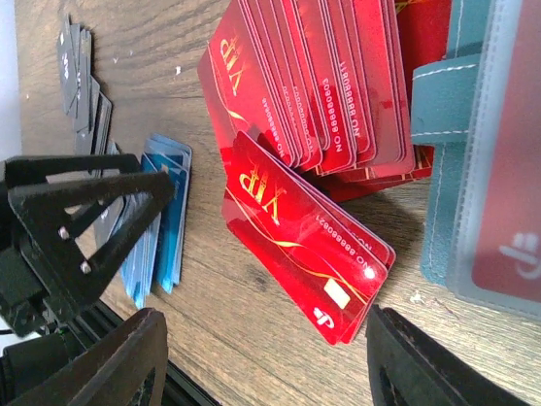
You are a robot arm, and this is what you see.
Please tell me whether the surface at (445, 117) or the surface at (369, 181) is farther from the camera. the surface at (369, 181)
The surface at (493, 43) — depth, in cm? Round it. 8 centimeters
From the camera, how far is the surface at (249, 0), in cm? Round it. 16 centimeters
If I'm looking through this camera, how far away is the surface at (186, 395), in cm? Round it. 26 centimeters
